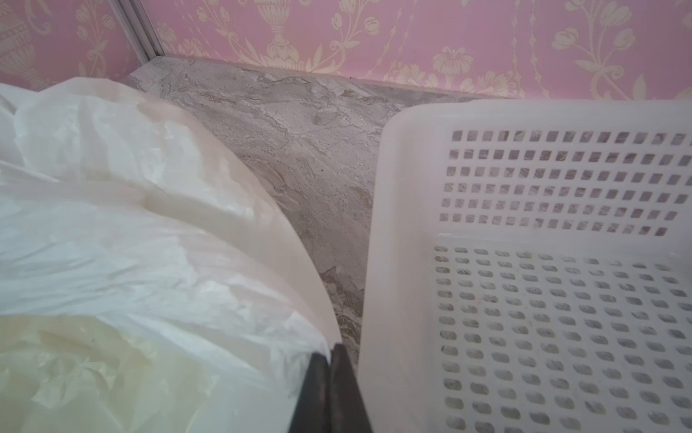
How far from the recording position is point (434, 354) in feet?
0.717

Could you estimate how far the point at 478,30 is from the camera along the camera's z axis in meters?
0.375

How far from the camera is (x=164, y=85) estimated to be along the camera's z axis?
1.606 feet

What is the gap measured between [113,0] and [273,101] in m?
0.403

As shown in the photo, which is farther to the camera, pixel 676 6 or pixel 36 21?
pixel 36 21

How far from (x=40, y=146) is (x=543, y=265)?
12.68 inches

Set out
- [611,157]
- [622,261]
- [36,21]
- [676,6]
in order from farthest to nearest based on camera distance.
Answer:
1. [36,21]
2. [676,6]
3. [622,261]
4. [611,157]

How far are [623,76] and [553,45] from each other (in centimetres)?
8.5

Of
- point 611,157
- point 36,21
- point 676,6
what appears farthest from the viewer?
point 36,21

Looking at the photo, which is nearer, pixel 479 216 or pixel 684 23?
pixel 479 216

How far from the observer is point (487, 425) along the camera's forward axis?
0.197m

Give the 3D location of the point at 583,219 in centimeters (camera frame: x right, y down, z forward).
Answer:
(18.4, 0.1, 24.8)

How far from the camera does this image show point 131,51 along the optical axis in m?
0.580

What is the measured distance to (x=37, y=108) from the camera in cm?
12.7

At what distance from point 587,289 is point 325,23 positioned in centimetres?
43.2

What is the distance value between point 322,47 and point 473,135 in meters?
0.342

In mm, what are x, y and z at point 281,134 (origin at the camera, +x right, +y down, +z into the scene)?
(-84, -100, 386)

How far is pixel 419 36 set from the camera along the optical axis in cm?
40.5

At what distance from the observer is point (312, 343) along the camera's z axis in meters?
0.099

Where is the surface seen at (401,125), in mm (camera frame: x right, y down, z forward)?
(38, -60, 211)

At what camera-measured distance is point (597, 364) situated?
0.211 metres

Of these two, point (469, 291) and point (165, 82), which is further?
point (165, 82)

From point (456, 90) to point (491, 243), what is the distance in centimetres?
25.8
